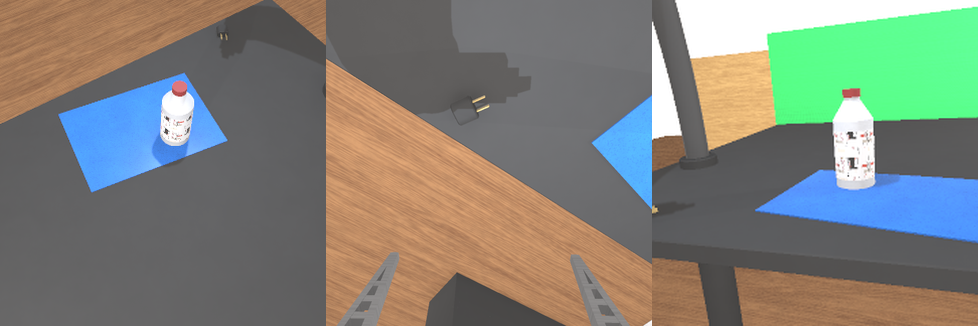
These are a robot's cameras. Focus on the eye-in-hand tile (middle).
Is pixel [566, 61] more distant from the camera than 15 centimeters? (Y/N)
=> Y.
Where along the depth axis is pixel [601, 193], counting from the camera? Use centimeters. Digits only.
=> 44.4
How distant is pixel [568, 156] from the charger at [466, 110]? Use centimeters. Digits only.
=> 16.0
